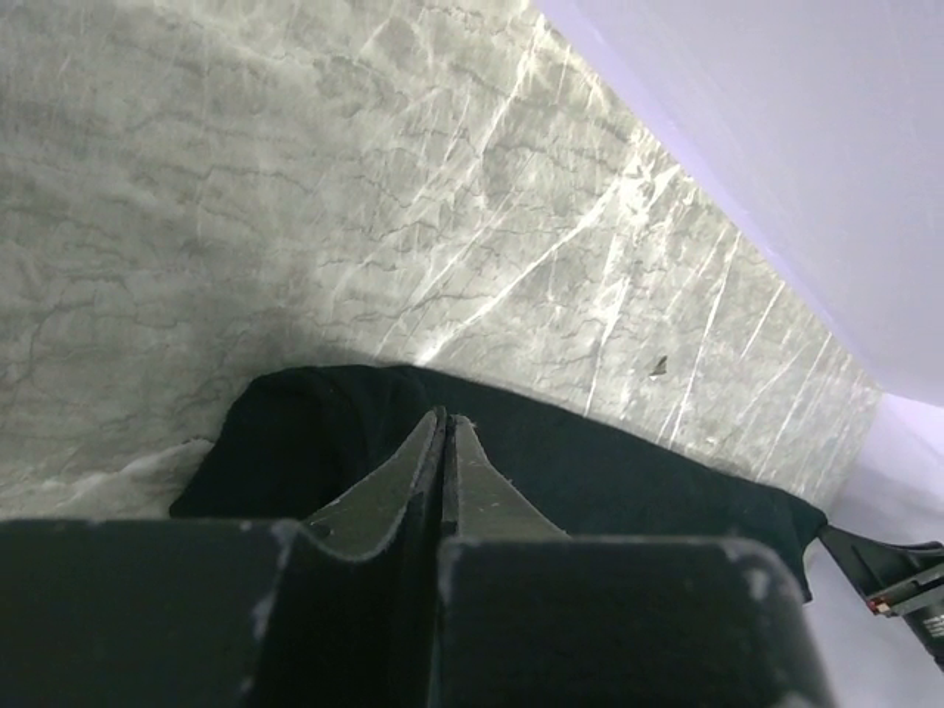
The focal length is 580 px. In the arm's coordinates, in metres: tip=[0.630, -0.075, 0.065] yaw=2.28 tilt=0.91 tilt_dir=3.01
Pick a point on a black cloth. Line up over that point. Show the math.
Black cloth: at (310, 428)
Where the gripper would land: (372, 389)
Error right in the image ≈ -0.021 m
Error up in the image ≈ -0.006 m
Image right, in the arm's axes = (cos(yaw), sin(yaw)) = (cos(2.28), sin(2.28)) = (-0.651, 0.759)
Image up, in the arm's axes = (-sin(yaw), cos(yaw)) = (-0.759, -0.651)
Move = error right · image right + error up · image up = -0.021 · (-0.651, 0.759) + (-0.006) · (-0.759, -0.651) = (0.018, -0.012) m
Goal = tip + move = (0.630, -0.075) + (0.018, -0.012) = (0.648, -0.087) m
Distance to move = √(0.018² + (-0.012)²) = 0.022 m
Already lined up (within 0.02 m)? 0.022 ≥ 0.02, so no
